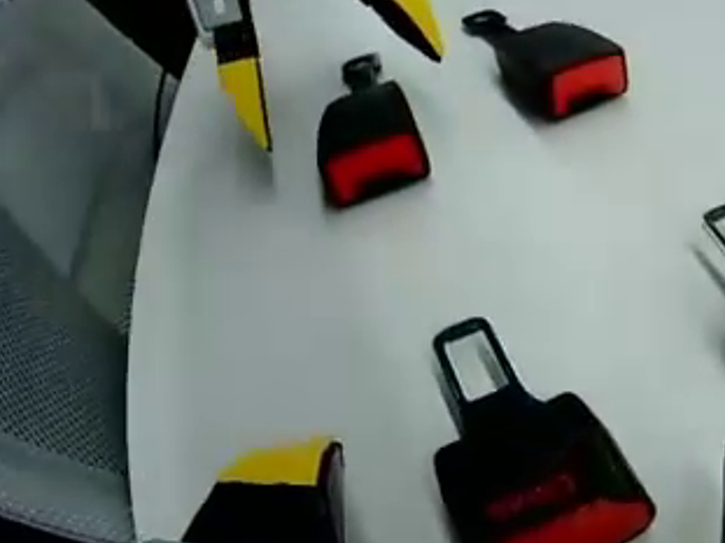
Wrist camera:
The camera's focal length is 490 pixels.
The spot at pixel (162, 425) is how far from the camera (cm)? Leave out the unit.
20.5
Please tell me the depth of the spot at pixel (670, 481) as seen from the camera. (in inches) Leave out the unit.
4.5
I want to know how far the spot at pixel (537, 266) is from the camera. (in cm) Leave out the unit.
18.0
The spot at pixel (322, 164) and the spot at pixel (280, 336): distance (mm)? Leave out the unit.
81
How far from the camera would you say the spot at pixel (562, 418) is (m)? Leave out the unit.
0.117
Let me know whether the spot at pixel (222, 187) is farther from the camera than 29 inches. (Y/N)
N
